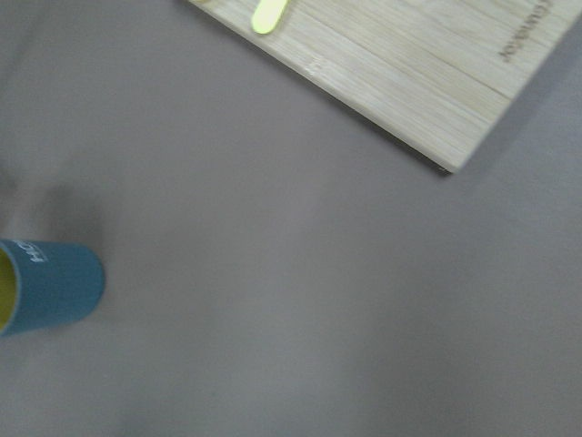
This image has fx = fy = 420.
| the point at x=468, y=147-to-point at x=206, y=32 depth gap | 84 mm |
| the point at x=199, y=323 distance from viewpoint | 377 mm |
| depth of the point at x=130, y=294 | 397 mm |
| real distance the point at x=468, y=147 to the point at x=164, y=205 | 267 mm |
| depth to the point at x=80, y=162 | 422 mm |
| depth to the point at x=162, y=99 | 403 mm |
